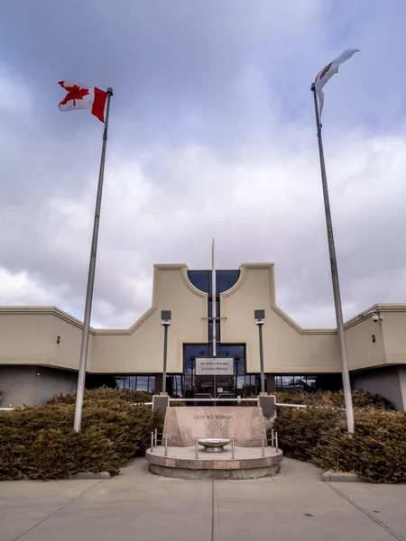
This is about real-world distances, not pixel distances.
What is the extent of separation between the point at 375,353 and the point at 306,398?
4273 millimetres

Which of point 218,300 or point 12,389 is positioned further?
point 218,300

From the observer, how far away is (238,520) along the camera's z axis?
650 cm

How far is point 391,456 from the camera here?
9.25 m

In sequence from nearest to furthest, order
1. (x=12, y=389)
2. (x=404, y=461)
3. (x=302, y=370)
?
(x=404, y=461) → (x=12, y=389) → (x=302, y=370)

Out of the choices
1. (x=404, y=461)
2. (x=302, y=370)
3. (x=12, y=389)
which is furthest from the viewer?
(x=302, y=370)

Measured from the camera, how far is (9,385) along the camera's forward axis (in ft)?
65.9

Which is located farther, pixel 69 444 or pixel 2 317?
pixel 2 317

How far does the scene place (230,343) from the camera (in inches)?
1027

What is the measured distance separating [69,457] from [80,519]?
3.52 m

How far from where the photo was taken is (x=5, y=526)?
6.27 metres

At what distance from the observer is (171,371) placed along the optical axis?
2548 centimetres

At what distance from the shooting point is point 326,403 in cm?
1669

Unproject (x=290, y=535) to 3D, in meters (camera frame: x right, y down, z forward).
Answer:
(1.29, 3.94, 5.82)

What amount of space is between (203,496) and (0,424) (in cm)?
587

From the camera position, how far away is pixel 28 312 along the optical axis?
798 inches

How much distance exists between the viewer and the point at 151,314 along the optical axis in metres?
26.6

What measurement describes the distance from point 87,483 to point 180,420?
15.2 feet

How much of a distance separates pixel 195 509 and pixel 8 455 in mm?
5471

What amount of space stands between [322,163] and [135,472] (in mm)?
10839

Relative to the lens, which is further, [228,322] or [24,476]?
[228,322]

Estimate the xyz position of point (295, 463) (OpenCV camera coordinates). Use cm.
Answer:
(294, 612, 1245)

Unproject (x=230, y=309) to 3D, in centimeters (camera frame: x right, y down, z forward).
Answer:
(187, 267, 2661)
